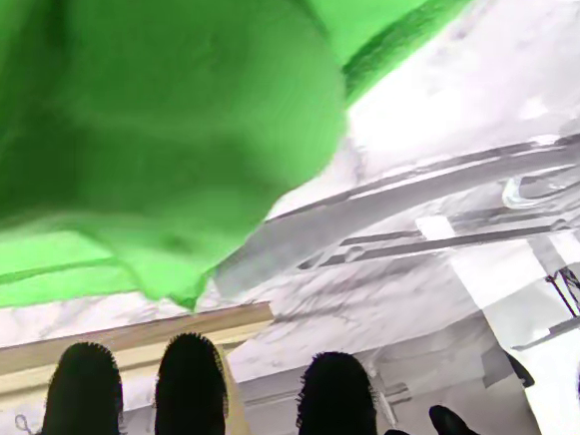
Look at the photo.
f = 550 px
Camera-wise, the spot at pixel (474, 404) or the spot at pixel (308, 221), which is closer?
spot at pixel (308, 221)
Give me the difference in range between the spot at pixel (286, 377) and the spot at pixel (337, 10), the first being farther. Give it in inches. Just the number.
24.6
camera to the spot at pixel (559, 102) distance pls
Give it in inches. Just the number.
11.3
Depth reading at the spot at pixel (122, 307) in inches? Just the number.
11.3
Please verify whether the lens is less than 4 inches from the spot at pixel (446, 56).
No
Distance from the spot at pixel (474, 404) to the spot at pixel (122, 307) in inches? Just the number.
34.8
